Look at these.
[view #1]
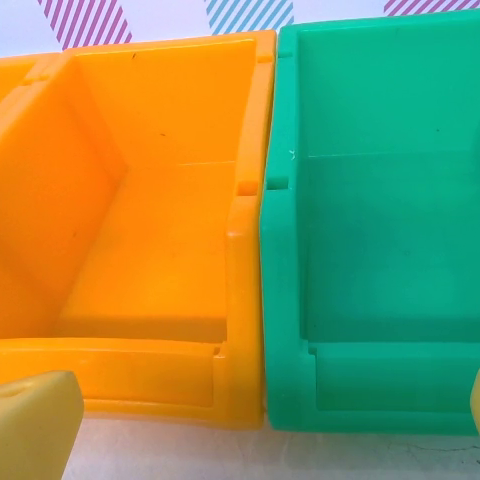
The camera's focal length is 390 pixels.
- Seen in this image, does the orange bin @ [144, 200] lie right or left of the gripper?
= left
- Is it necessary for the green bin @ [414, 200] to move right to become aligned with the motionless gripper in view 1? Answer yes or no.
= No.
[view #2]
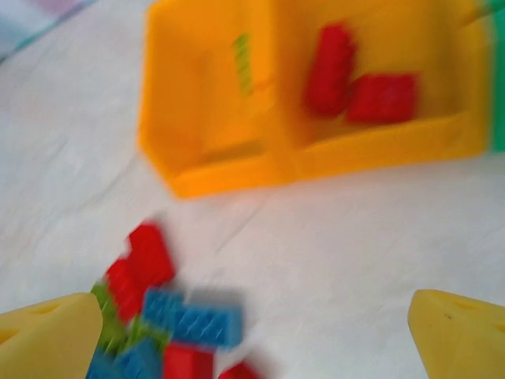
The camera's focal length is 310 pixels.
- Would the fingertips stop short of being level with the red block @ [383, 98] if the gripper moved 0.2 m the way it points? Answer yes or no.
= No.
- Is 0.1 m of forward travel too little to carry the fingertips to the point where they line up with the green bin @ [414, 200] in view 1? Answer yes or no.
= Yes.
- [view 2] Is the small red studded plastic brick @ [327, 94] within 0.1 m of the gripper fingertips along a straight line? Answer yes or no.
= No.
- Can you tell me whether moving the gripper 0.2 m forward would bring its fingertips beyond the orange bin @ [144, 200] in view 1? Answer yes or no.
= Yes.
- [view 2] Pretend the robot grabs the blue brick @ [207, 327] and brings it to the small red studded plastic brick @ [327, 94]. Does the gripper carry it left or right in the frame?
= right
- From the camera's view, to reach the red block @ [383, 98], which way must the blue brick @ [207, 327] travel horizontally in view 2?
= right
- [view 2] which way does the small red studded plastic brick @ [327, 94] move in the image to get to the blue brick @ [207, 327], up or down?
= down
